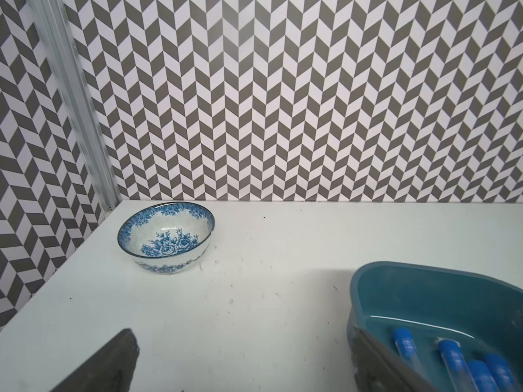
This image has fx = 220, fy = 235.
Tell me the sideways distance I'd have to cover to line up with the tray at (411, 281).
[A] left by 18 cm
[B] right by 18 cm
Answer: [B]
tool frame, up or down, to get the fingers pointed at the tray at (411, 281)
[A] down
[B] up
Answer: [A]
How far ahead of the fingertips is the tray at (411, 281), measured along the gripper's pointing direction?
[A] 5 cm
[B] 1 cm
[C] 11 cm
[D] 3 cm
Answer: [C]
